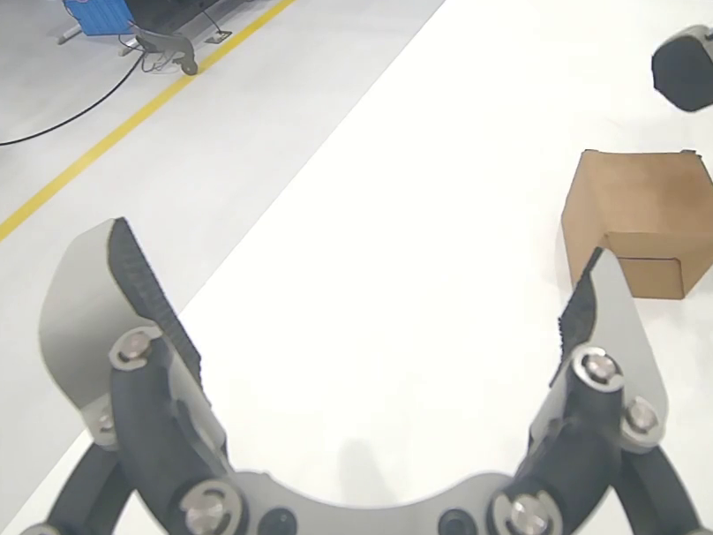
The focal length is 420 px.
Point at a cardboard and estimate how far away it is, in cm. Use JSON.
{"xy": [656, 210], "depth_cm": 28.2}
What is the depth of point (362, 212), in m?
0.421
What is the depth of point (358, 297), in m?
0.360
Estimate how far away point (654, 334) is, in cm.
30.8
